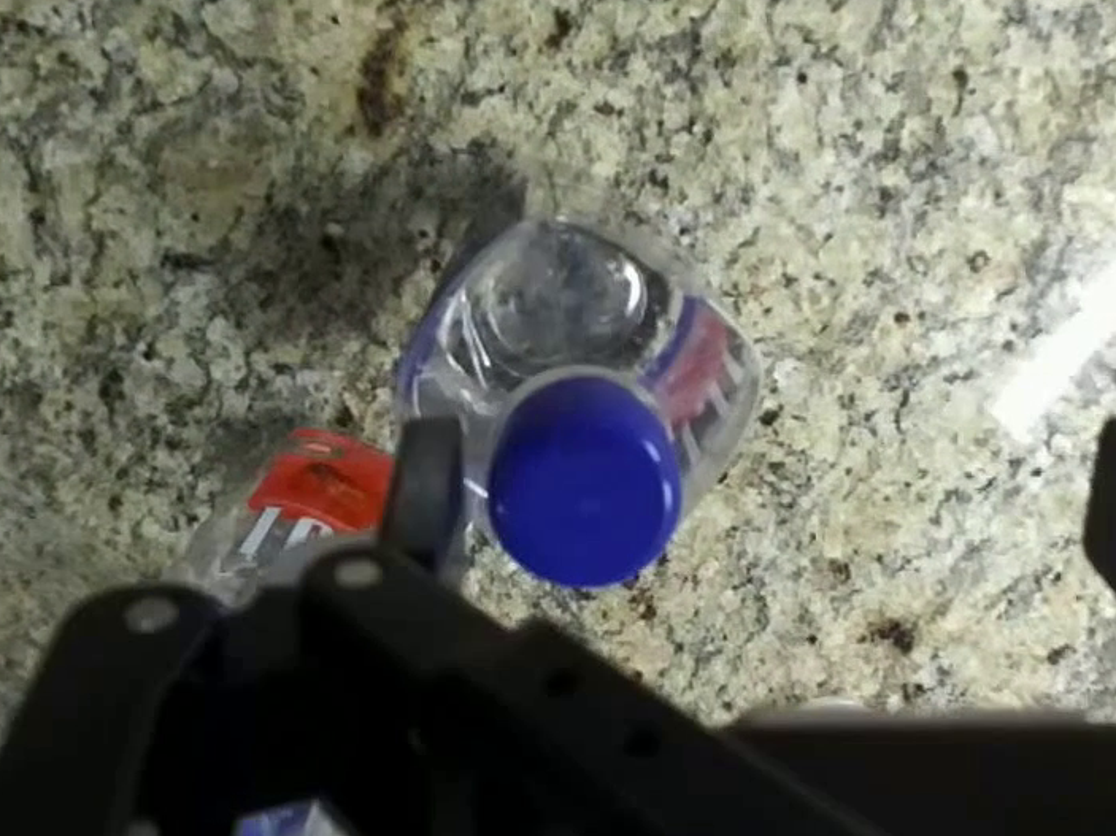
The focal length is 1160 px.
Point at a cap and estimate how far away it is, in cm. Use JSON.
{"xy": [584, 464], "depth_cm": 17.5}
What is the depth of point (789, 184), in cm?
34.4
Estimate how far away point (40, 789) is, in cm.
8.7
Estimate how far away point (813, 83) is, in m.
0.337
